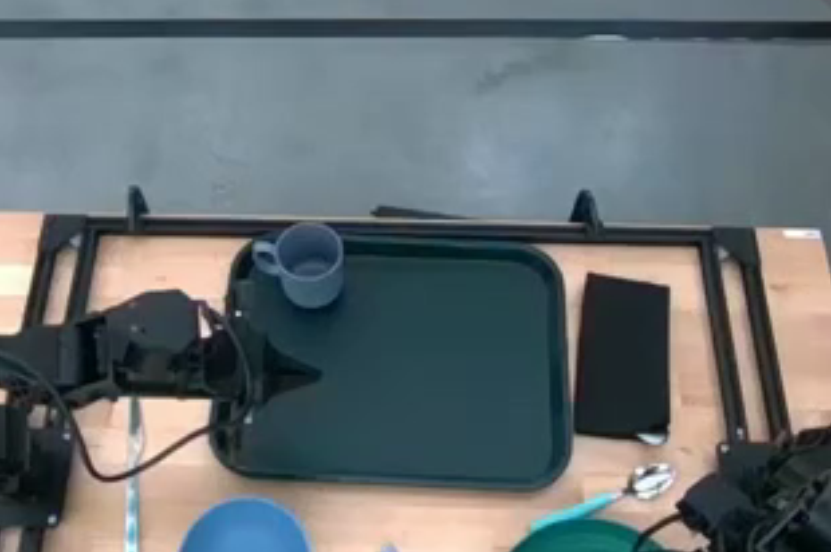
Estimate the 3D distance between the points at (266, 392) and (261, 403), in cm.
1.4
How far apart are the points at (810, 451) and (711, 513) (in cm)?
17.7
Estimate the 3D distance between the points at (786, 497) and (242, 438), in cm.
53.5
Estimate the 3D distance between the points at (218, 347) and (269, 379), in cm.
6.9
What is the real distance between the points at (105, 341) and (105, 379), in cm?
3.8
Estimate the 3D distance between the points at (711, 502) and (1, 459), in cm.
71.6
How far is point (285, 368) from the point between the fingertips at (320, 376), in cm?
4.1
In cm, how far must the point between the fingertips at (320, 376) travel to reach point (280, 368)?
4.5
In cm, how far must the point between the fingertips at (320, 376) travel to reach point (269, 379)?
6.9
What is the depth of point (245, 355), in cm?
78.9
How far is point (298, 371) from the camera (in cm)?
88.8
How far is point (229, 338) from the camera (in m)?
0.796
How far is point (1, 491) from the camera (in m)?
0.956
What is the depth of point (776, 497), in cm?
84.1
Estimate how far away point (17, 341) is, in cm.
76.7
